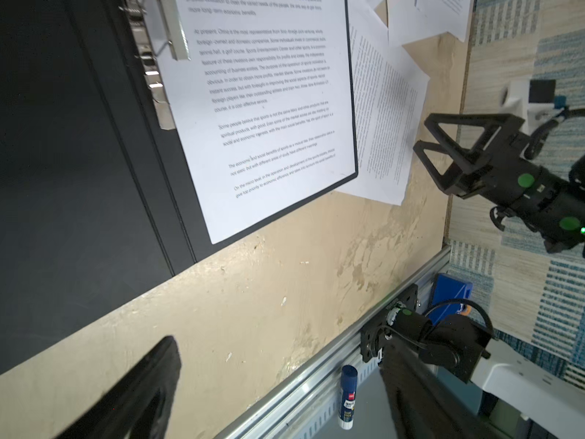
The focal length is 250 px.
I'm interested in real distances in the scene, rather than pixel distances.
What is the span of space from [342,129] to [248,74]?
0.137 m

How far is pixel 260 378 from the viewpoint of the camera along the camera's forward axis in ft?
0.977

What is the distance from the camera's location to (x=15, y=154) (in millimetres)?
131

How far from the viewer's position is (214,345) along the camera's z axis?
24.5cm

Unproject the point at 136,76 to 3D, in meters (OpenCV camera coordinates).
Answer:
(-0.104, -0.089, 0.159)

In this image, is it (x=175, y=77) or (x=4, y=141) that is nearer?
(x=4, y=141)

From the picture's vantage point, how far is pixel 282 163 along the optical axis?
0.253 meters

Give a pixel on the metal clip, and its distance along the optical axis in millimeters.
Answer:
(175, 34), 149 millimeters

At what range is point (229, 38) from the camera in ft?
0.632

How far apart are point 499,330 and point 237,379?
0.694 meters

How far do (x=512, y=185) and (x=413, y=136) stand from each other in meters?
0.177

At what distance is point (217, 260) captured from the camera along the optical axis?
9.02 inches

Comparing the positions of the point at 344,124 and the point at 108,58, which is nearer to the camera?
the point at 108,58

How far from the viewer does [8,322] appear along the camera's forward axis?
0.143 metres

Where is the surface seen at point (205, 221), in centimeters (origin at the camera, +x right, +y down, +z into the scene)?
(-7.6, 0.1, 21.1)

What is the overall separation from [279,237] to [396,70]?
294mm

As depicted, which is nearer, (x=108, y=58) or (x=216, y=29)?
(x=108, y=58)

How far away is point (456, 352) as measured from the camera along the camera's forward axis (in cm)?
38.6
